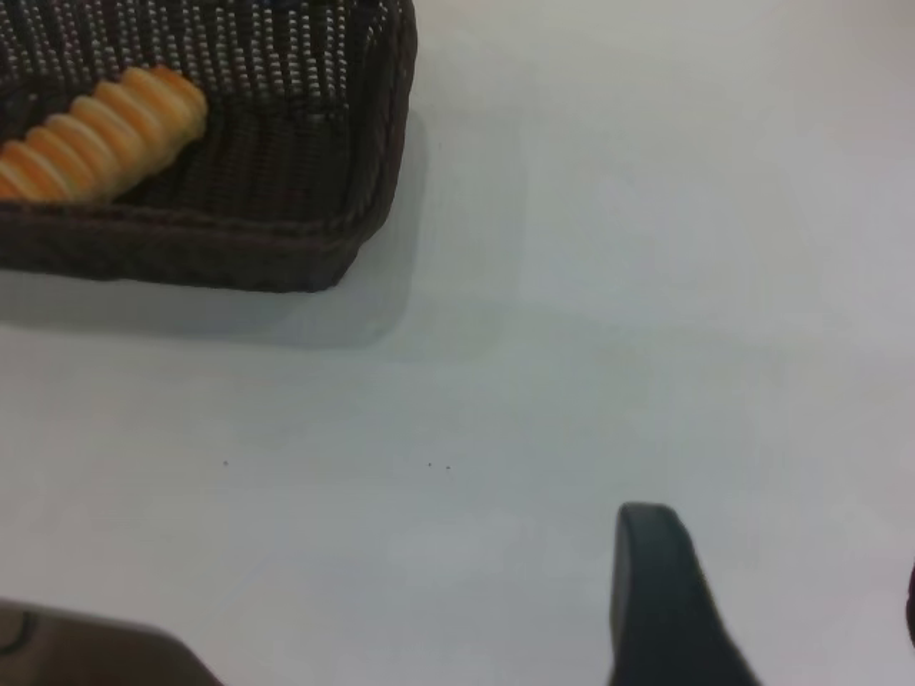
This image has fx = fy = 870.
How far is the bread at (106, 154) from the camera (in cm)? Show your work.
Real size ≈ 5.9 cm
Edges: (73, 102), (128, 189)
Size in pixels = √((128 − 73)² + (189 − 102)²) = 103 px
Distance from the camera = focal length × real size / size in pixels = 870 × 5.9 / 103 = 49.8 cm
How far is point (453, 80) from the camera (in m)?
0.603
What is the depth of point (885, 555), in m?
0.439
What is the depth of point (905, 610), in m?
0.426
